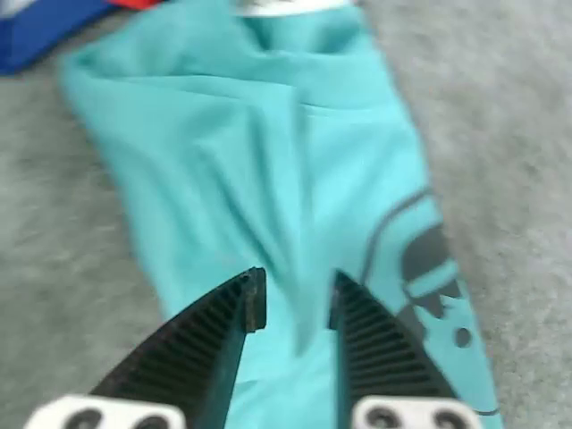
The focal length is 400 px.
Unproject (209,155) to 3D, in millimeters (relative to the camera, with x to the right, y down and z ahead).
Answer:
(-33, -24, 158)

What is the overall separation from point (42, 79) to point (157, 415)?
152 mm

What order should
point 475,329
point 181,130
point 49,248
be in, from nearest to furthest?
1. point 181,130
2. point 49,248
3. point 475,329

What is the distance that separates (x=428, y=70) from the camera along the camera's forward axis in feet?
0.579

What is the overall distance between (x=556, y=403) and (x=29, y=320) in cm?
28.3

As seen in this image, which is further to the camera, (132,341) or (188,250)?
(132,341)

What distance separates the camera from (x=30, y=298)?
18.7 cm

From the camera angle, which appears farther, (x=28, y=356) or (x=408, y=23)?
(x=28, y=356)

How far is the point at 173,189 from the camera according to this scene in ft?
0.525

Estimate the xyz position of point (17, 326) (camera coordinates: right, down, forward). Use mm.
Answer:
(-131, 52, 190)

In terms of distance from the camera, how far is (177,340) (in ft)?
0.314

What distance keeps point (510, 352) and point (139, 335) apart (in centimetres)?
19.3

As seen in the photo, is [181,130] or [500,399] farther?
[500,399]

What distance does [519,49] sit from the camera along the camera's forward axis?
0.584 ft

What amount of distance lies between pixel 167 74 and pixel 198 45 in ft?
0.055

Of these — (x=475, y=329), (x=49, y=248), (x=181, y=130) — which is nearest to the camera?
(x=181, y=130)

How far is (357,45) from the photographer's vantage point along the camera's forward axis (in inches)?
6.61

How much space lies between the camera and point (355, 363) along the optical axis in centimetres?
9.1

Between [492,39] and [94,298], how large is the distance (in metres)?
0.214

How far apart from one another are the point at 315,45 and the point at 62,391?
0.663ft

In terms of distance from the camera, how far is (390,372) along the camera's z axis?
8.8cm

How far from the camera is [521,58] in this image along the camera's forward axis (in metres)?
0.179

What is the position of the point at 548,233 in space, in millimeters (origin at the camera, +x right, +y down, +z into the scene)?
(126, 9, 201)
